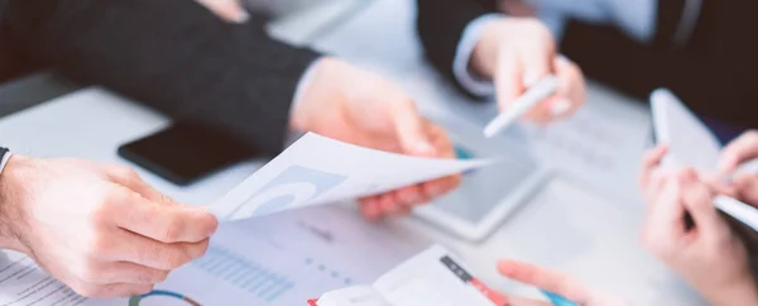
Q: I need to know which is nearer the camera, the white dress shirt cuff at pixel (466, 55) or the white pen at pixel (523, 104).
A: Closer: the white pen
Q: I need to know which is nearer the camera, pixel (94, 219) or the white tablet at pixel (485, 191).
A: Closer: pixel (94, 219)
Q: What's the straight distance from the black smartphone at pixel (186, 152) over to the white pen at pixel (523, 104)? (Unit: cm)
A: That's roughly 33.4 centimetres.
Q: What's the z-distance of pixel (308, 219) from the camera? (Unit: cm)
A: It's roughly 103.3 centimetres from the lens.
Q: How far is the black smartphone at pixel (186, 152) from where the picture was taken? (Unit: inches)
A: It's 42.2 inches away.
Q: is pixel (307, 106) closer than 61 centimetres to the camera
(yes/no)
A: no
